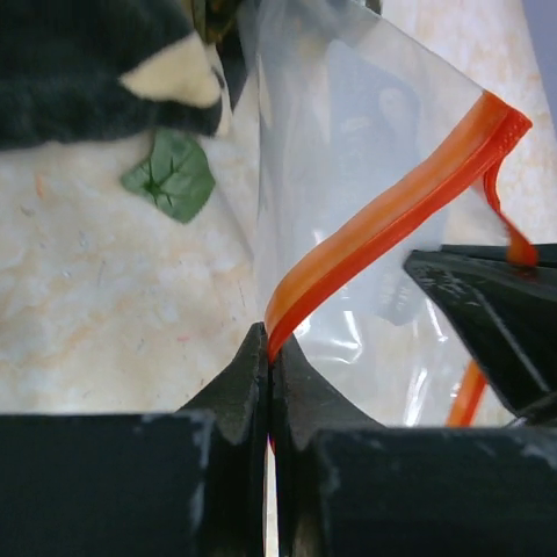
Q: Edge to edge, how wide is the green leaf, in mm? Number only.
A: 52
